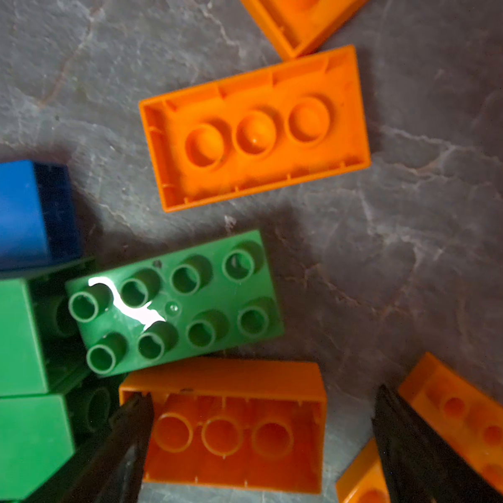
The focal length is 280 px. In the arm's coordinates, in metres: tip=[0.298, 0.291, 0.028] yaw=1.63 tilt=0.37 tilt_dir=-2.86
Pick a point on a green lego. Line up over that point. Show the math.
Green lego: at (182, 304)
Going straight down, the gripper lands at: (256, 405)
Offset right in the image ≈ -0.022 m
Offset up in the image ≈ 0.033 m
Image right, in the arm's axes = (cos(yaw), sin(yaw)) = (cos(1.63), sin(1.63)) = (-0.059, 0.998)
Image up, in the arm's axes = (-sin(yaw), cos(yaw)) = (-0.998, -0.059)
Move = offset right · image right + offset up · image up = -0.022 · (-0.059, 0.998) + 0.033 · (-0.998, -0.059) = (-0.032, -0.024) m
Goal = tip + move = (0.298, 0.291) + (-0.032, -0.024) = (0.266, 0.267) m
Length of the move = √((-0.032)² + (-0.024)²) = 0.040 m
Lined up before the move (within 0.02 m)? 0.040 ≥ 0.02, so no
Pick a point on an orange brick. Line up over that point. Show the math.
Orange brick: at (263, 130)
Going straight down, the gripper lands at: (256, 405)
Offset right in the image ≈ 0.002 m
Offset up in the image ≈ 0.083 m
Image right, in the arm's axes = (cos(yaw), sin(yaw)) = (cos(1.63), sin(1.63)) = (-0.059, 0.998)
Image up, in the arm's axes = (-sin(yaw), cos(yaw)) = (-0.998, -0.059)
Move = offset right · image right + offset up · image up = 0.002 · (-0.059, 0.998) + 0.083 · (-0.998, -0.059) = (-0.083, -0.003) m
Goal = tip + move = (0.298, 0.291) + (-0.083, -0.003) = (0.215, 0.288) m
Length of the move = √((-0.083)² + (-0.003)²) = 0.083 m
Lined up before the move (within 0.02 m)? 0.083 ≥ 0.02, so no
